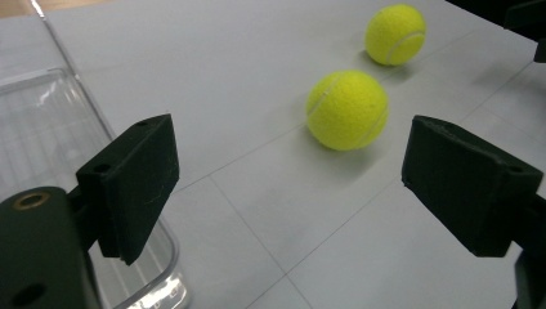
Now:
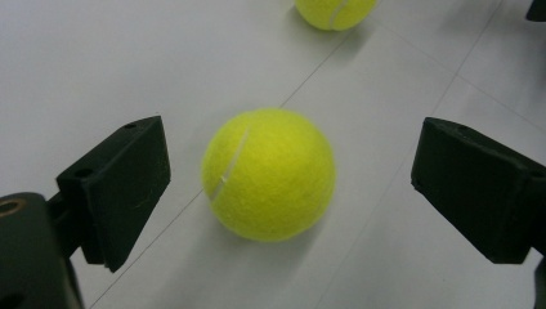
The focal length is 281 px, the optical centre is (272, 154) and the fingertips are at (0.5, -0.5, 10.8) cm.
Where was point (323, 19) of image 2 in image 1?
[383, 55]
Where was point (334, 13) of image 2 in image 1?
[391, 50]
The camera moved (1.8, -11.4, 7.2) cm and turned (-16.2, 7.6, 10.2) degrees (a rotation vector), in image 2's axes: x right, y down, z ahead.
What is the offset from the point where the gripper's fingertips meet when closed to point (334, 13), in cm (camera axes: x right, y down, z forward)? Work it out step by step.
Same point in image 1: (391, 50)
Lens distortion: small
With the camera's turn undone = (391, 50) rotated by (16.2, -7.6, -10.2) degrees = (335, -66)
Parallax in y = -66 - 13 = -79 px
Pixels from centre = -66 - 154 = -220 px
Depth = (focal length * move down - pixels from centre * move ahead) / parallax = (281 * (-11.4) - (-220) * 7.2) / (-79) = (-3203.4 - (-1584)) / (-79) = -1619.4 / (-79) = 20.5 cm
Right of the camera = (x - centre x) * depth / focal length = (334 - 272) * 20.5 / 281 = 4.5 cm
Down from the camera = (y - centre y) * depth / focal length = (13 - 154) * 20.5 / 281 = -10.3 cm
Offset = (right, down, depth) - fingertips = (4.5, -10.3, 20.5) - (0.5, -0.5, 10.8) = (4.0, -9.8, 9.7) cm
Would the fingertips close on that exact spot? no
